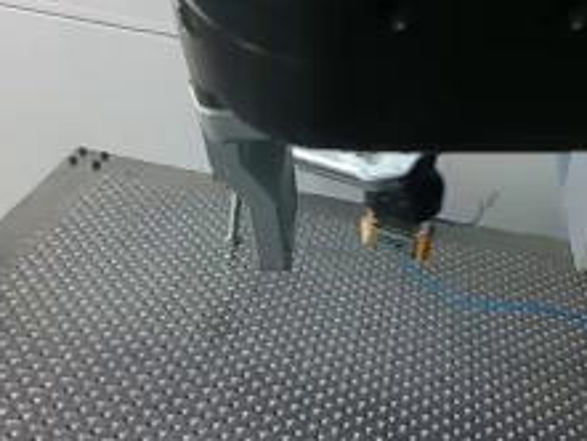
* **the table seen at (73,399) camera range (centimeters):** 71.5
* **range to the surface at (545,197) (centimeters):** 147.2
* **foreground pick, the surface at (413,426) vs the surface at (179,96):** surface at (413,426)
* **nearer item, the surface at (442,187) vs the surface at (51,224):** surface at (442,187)
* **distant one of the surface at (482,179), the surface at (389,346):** surface at (482,179)
